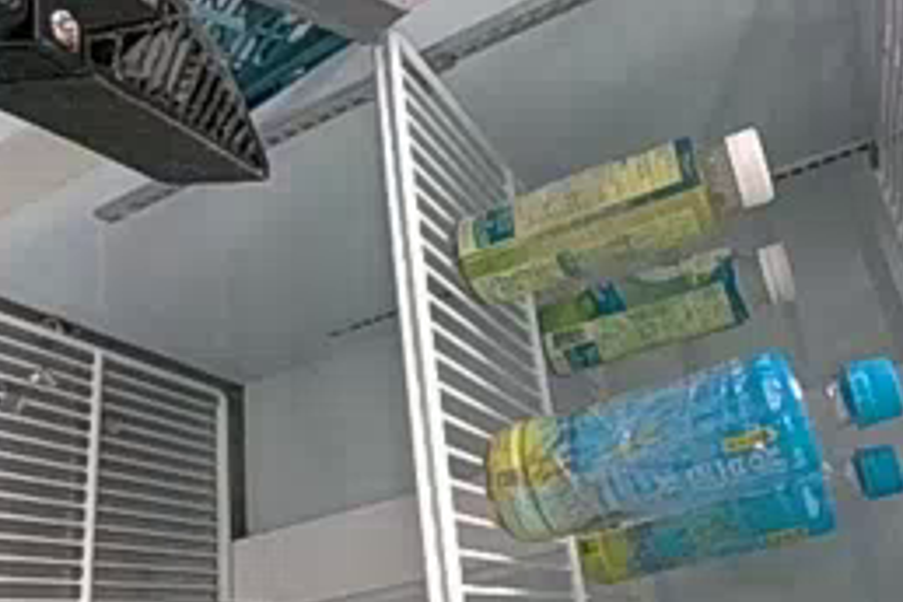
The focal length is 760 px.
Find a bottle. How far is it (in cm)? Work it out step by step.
Pixel: (596, 225)
Endpoints: (464, 269), (766, 169)
Span in the image = √((766 − 464)² + (269 − 169)²) = 318 px
Physical span ≈ 17.4 cm
Depth = focal length × physical span ÷ span in the image = 760 × 17.4 ÷ 318 = 41.6 cm
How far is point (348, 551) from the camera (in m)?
0.772
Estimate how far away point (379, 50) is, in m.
0.442
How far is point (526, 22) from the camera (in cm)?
47.2
